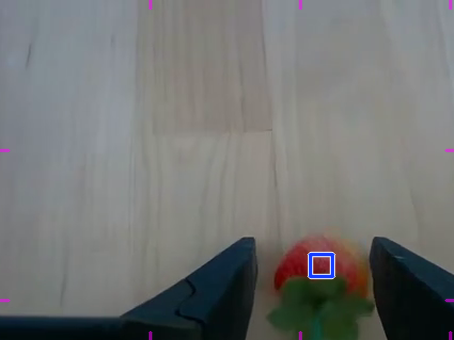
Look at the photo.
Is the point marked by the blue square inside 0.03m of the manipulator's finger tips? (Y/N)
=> Y
